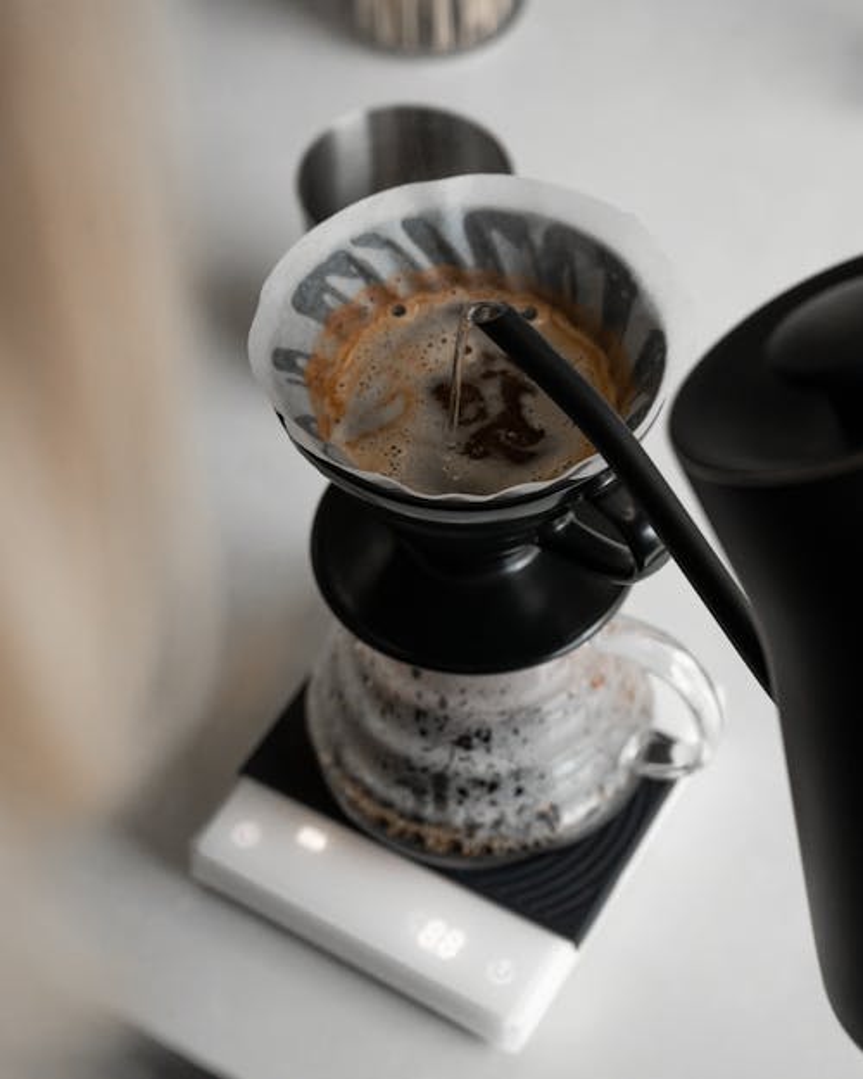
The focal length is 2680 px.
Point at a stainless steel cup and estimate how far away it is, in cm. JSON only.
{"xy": [390, 156], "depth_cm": 102.9}
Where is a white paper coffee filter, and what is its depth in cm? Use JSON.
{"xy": [470, 240], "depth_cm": 76.5}
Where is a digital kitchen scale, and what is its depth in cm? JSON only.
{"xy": [409, 902], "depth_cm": 85.6}
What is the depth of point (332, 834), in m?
0.870
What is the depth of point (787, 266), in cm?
103.2
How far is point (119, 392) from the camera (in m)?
0.932
